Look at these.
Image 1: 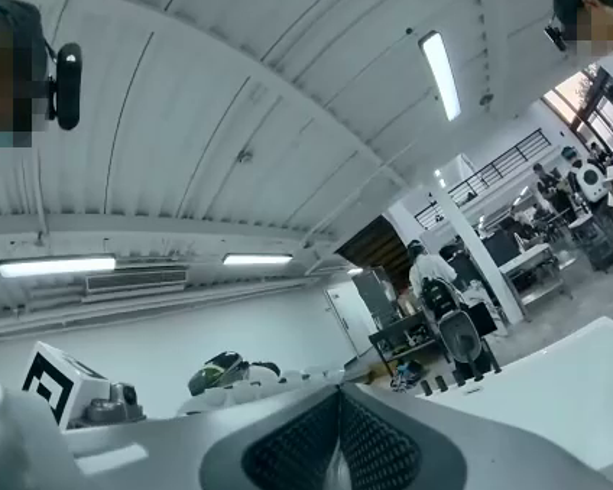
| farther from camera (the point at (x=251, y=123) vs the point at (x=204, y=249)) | The point at (x=204, y=249) |
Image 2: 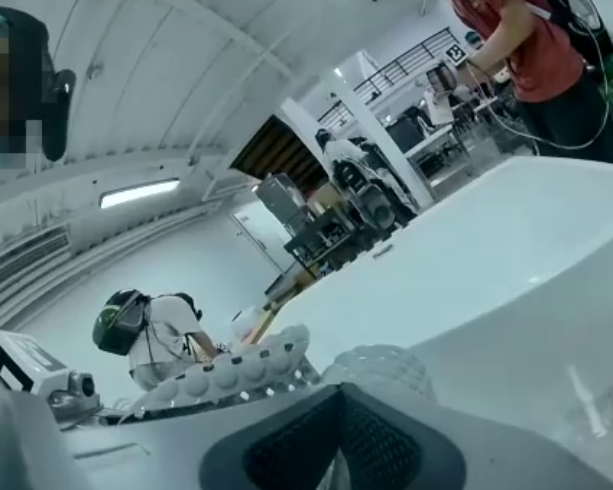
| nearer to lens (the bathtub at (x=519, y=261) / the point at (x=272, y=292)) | The bathtub at (x=519, y=261) |
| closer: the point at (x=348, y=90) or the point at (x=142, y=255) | The point at (x=348, y=90) |
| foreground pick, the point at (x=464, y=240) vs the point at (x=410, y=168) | The point at (x=464, y=240) |
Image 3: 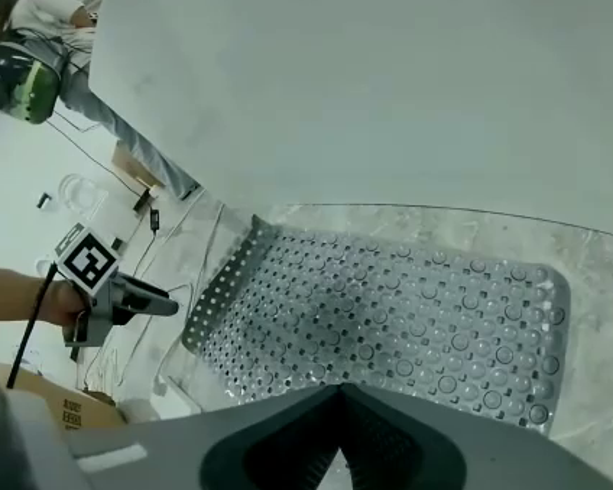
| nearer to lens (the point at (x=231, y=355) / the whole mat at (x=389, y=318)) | The whole mat at (x=389, y=318) |
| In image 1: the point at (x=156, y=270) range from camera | 253 centimeters |
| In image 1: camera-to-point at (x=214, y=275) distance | 363 centimeters |
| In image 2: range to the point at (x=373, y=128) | 285 centimeters |
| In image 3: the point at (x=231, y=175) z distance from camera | 56 centimeters |
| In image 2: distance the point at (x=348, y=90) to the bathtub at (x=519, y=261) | 338 centimeters |
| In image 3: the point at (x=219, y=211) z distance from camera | 81 centimeters |
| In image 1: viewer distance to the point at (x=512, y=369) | 63 centimeters |
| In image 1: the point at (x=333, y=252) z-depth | 443 centimeters |
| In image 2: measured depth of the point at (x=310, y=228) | 330 centimeters |
